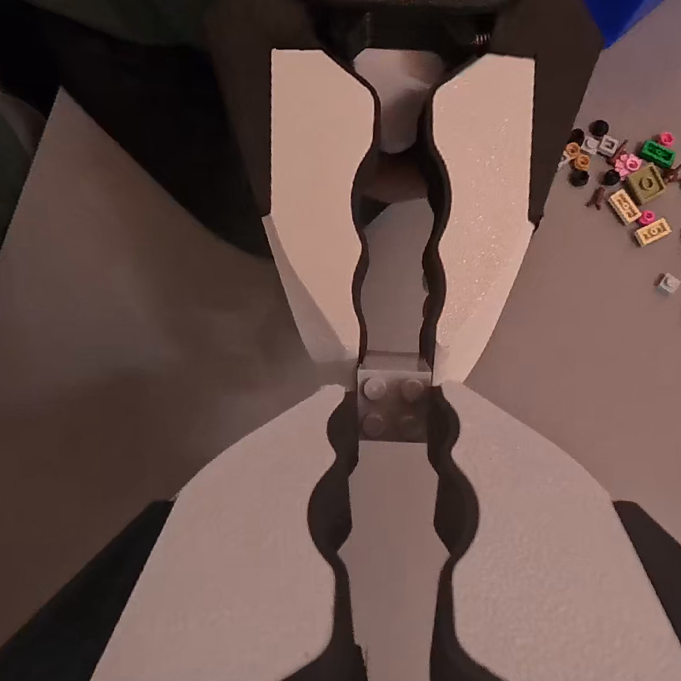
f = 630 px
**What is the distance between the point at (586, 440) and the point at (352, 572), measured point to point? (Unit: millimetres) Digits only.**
122

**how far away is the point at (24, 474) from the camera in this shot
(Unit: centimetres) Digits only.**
27.1

